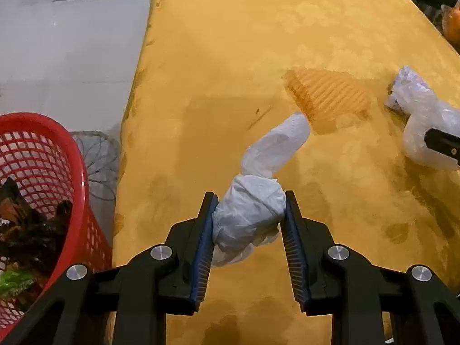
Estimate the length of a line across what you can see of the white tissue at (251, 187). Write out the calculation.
Real size ≈ 2.1 cm
Opposite edges: (232, 181), (285, 197)
Size in pixels = √((285 - 232)² + (197 - 181)²) = 55 px
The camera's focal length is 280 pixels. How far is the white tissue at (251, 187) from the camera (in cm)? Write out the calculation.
Depth = focal length × real size / size in pixels = 280 × 2.1 / 55 = 10.7 cm
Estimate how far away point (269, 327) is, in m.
0.142
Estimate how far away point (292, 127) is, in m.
0.115
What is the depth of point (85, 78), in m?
0.773
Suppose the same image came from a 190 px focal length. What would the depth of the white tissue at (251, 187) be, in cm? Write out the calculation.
Depth = focal length × real size / size in pixels = 190 × 2.1 / 55 = 7.3 cm
